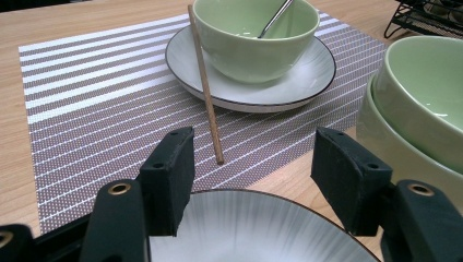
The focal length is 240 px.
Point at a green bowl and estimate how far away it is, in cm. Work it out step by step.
Position in the image: (252, 59)
Edge pixels: (201, 41), (309, 41)
Size in the image = 309 − 201 = 108 px
True size ≈ 9.7 cm
Distance from the camera = focal length × true size / size in the image = 240 × 9.7 / 108 = 21.6 cm
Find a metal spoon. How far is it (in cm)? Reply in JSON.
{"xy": [276, 14], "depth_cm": 25.6}
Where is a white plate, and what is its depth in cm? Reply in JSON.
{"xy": [276, 95], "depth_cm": 24.7}
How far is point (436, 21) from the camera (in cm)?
35.8
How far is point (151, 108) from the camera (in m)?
0.23
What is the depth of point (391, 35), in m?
0.36
